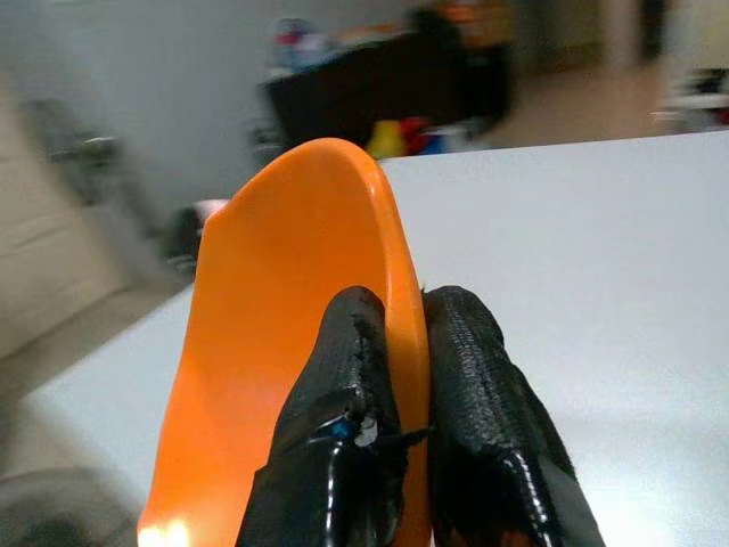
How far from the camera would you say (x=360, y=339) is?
2.77 inches

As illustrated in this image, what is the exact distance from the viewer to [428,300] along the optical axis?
3.34 inches

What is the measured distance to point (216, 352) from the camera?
206 mm

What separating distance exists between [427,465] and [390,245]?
0.133ft

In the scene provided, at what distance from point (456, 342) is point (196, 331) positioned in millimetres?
167

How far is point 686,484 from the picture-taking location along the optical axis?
0.221 metres

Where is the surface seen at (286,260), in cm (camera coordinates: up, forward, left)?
(0.3, 17.5, 3.0)

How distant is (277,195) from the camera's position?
0.518 feet

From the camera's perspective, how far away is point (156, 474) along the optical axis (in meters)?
0.200

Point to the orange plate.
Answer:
(285, 343)

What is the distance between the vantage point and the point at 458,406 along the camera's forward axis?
62 millimetres

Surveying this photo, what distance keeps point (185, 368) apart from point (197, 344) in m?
0.013

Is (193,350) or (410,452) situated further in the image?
(193,350)

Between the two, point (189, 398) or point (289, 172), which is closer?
point (289, 172)

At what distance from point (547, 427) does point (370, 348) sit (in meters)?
0.026

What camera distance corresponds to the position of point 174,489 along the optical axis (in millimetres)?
195

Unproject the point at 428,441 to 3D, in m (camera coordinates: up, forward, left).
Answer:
(-0.025, 0.067, -0.009)

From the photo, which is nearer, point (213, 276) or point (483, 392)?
point (483, 392)
